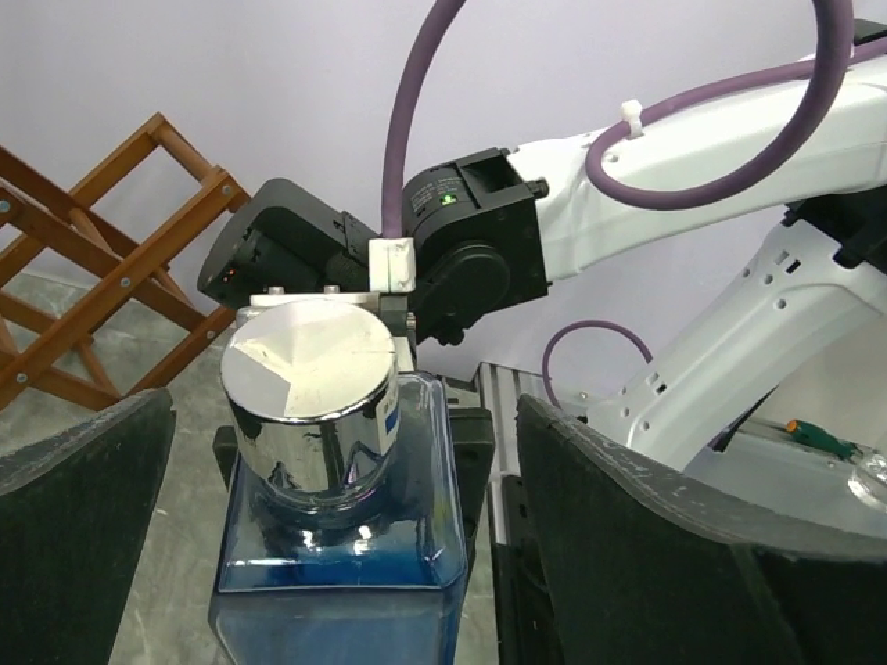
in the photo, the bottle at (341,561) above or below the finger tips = below
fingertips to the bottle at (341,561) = 41 millimetres
